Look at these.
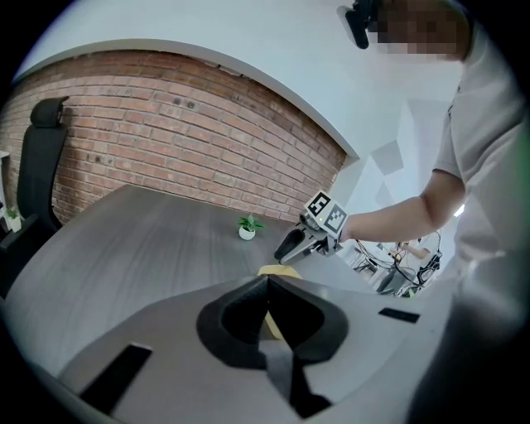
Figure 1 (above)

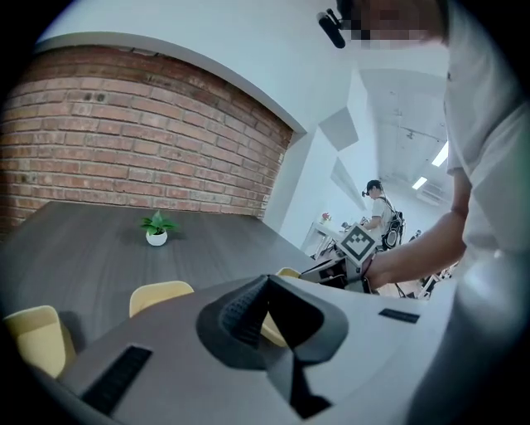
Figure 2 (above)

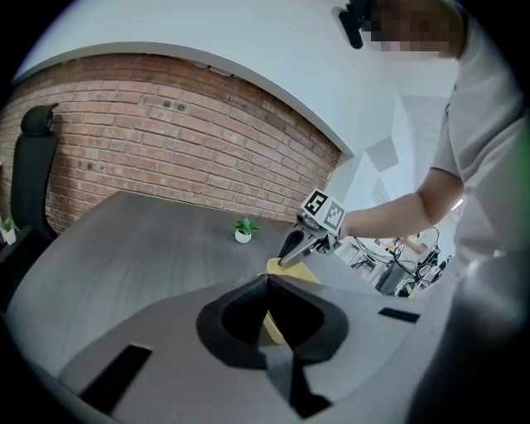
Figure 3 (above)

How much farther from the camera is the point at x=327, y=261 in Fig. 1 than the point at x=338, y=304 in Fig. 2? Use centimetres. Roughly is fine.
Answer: 53 cm
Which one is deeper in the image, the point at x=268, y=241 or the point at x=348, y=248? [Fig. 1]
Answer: the point at x=348, y=248
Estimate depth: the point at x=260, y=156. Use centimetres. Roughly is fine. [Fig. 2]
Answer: about 74 cm
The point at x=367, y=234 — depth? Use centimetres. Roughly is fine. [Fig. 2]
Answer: about 20 cm
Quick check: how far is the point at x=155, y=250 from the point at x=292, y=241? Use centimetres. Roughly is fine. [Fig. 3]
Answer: about 37 cm
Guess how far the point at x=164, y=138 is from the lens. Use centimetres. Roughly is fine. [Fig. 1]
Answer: about 44 cm
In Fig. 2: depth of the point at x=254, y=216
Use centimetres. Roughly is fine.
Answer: about 89 cm
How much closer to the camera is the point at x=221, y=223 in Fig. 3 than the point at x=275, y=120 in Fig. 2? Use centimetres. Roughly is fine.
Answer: 14 cm
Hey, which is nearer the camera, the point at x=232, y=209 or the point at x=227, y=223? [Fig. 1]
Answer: the point at x=227, y=223
